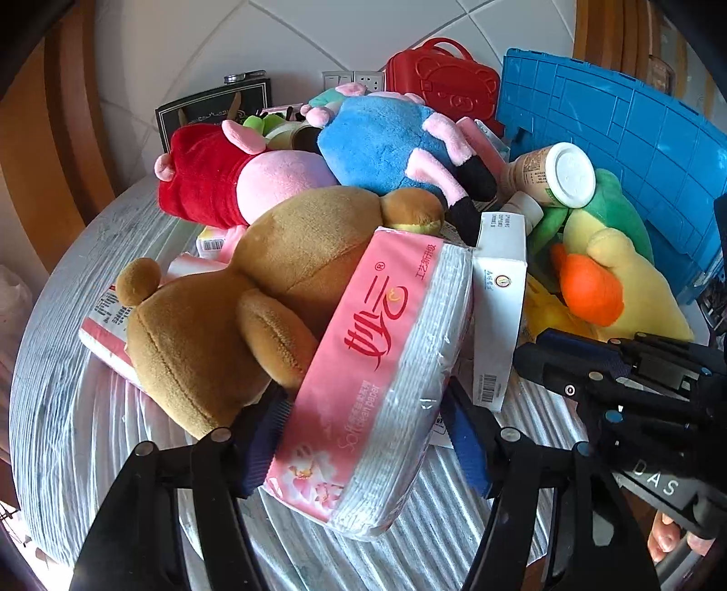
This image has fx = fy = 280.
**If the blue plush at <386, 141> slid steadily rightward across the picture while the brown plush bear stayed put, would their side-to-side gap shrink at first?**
No.

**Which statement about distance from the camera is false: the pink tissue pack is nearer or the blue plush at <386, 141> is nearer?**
The blue plush is nearer.

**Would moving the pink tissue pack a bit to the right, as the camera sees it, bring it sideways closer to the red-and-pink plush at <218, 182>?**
No.

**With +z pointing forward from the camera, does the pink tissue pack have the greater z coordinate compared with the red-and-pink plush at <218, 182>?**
No.

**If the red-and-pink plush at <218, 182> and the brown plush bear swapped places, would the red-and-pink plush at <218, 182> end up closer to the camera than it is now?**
Yes.

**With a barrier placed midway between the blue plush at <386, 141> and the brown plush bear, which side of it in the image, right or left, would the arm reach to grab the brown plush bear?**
Left.

